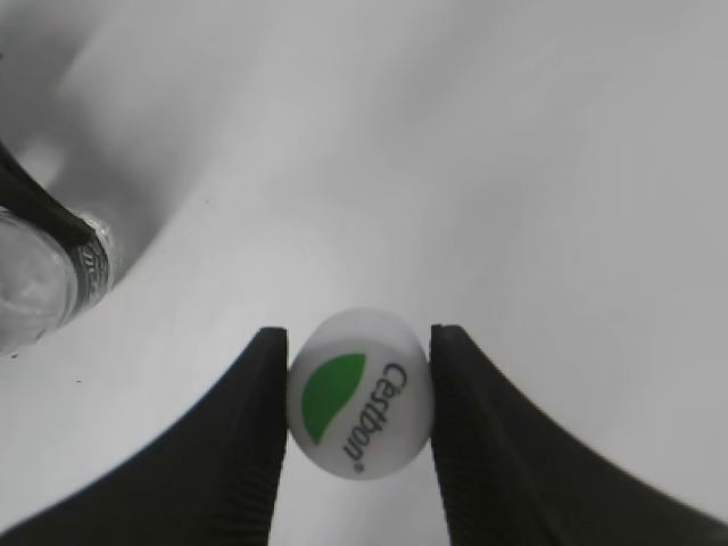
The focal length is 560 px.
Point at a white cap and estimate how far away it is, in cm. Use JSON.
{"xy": [358, 408], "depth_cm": 10.6}
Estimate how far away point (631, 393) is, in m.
0.342
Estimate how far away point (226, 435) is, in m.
0.079
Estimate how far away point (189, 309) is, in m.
0.320
